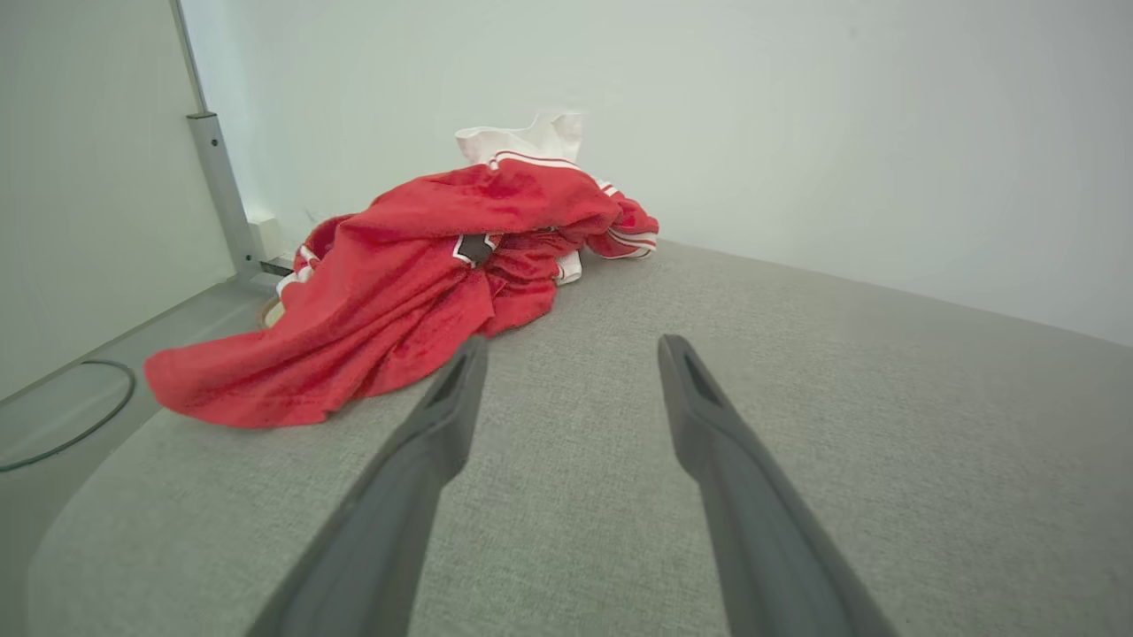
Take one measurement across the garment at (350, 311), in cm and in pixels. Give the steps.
Real size ≈ 29.8 cm
Edges: (176, 411), (588, 176)
Size in pixels = √((588 − 176)² + (411 − 176)²) = 474 px
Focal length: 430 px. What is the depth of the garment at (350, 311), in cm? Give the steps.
Distance from the camera = focal length × real size / size in pixels = 430 × 29.8 / 474 = 27.0 cm
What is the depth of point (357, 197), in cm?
83.7
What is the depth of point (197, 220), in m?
0.80
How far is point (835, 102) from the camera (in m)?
0.55
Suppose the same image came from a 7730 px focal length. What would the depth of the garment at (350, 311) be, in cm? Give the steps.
Distance from the camera = focal length × real size / size in pixels = 7730 × 29.8 / 474 = 486.0 cm
